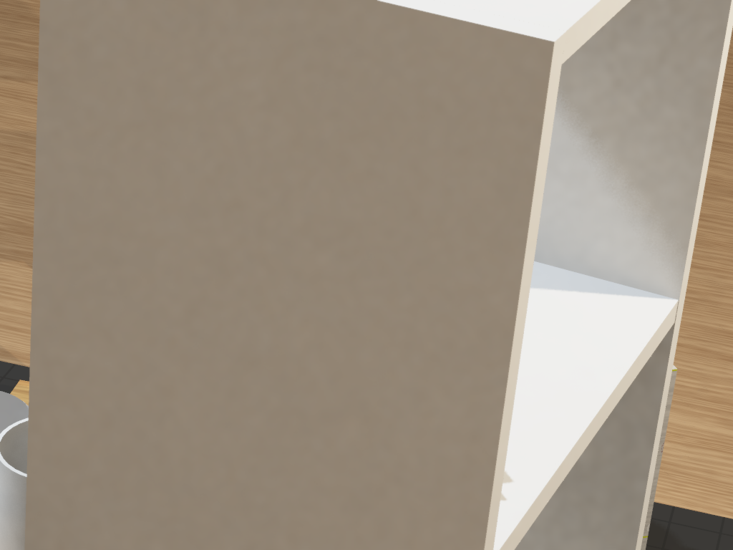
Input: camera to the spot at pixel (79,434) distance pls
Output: 116.4 cm
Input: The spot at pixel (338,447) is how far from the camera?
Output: 110.1 cm
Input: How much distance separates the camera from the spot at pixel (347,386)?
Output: 108.4 cm
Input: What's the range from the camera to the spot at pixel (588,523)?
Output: 148.3 cm
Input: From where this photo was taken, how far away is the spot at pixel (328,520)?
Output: 112.1 cm
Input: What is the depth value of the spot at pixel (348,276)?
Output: 106.0 cm
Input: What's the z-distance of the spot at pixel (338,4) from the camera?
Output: 100.6 cm
